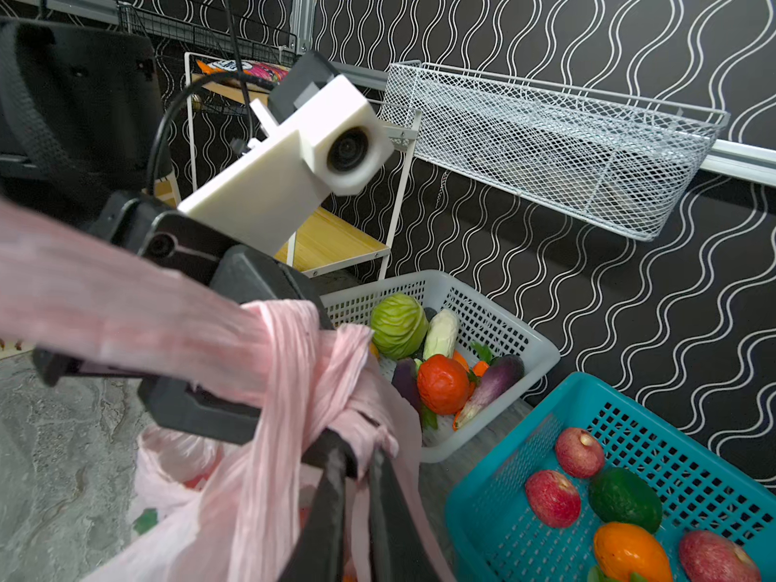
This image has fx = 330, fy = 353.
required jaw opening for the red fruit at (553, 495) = 5 cm.
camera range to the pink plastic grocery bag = 5 cm.
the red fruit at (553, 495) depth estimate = 36 cm.
